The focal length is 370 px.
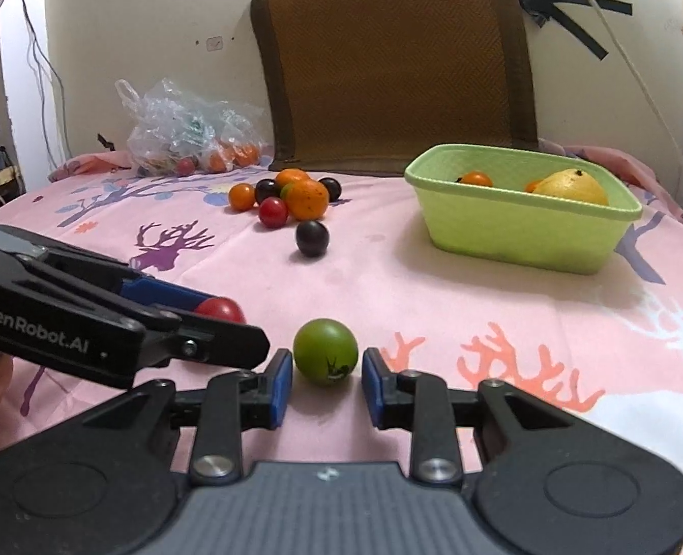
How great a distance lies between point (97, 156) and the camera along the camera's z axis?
0.663 metres

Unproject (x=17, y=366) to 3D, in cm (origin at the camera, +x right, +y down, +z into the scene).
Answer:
(-20.7, 6.0, 17.2)

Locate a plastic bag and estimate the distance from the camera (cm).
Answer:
[186,136], 51.9 cm

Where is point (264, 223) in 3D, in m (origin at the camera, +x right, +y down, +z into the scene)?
(-0.065, -0.046, 0.314)

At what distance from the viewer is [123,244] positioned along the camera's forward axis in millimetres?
310

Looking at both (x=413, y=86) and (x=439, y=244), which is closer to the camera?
(x=439, y=244)

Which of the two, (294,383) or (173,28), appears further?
(173,28)

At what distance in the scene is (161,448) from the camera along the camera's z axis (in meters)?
0.070

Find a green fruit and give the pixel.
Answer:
(326, 351)

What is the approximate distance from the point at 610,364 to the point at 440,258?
0.134 metres

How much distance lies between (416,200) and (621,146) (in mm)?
343

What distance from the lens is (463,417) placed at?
90mm

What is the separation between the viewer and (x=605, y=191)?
0.267 meters

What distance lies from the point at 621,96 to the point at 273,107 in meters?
0.527

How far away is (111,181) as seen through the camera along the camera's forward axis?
0.566 meters

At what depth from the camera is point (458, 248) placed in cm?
25.5

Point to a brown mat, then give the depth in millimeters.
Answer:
(395, 59), 443 millimeters

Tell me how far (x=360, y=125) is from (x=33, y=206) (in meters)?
0.574

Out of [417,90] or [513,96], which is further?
[417,90]

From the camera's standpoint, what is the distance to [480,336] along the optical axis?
18.1 centimetres
